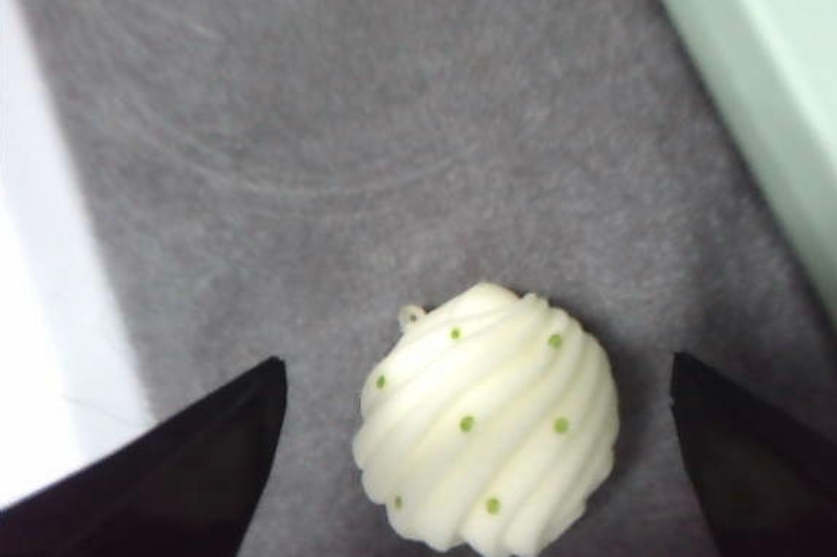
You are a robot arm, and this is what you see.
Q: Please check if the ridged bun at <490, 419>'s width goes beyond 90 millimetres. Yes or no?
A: no
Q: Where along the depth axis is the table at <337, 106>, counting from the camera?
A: 17.3 centimetres
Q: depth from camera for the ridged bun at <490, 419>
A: 12.7 centimetres
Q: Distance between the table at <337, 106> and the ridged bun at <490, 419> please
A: 9.1 centimetres
